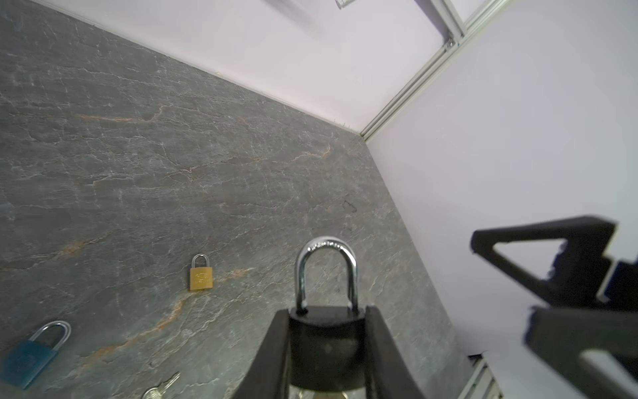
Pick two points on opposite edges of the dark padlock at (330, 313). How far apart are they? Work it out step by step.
True size ≈ 2.9 cm
Edge pixels: (290, 314), (363, 313)
Size in the image = √((363 - 290)² + (314 - 313)²) = 73 px
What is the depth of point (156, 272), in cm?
25.3
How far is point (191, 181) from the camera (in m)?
0.333
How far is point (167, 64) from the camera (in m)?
0.422
